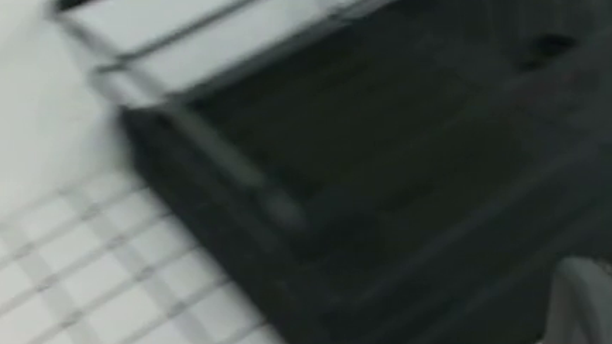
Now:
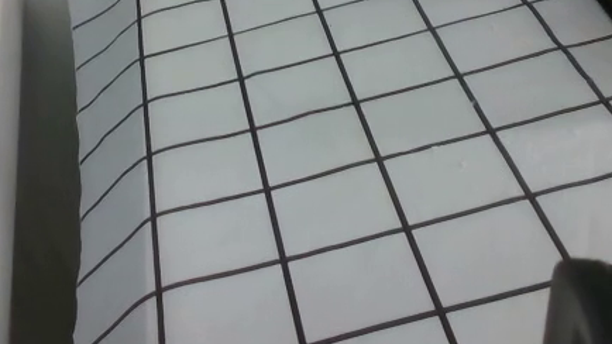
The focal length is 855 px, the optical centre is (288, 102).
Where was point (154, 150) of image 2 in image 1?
out of view
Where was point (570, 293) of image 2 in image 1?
on the gripper
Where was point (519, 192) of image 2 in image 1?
out of view
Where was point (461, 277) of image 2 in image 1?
out of view
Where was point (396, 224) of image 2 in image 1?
out of view
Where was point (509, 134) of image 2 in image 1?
out of view
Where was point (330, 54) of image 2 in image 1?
out of view
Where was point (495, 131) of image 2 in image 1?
out of view
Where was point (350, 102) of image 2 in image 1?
out of view
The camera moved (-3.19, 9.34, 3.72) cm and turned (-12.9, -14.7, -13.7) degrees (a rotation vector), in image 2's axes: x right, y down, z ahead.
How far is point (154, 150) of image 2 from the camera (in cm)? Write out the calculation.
Match in image 1: out of view, so can't triangulate
Depth by eye ≈ 42.4 cm
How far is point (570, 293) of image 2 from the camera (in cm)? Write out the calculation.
Match in image 1: it moves with the camera, so can't triangulate
Depth by eye ≈ 10.4 cm
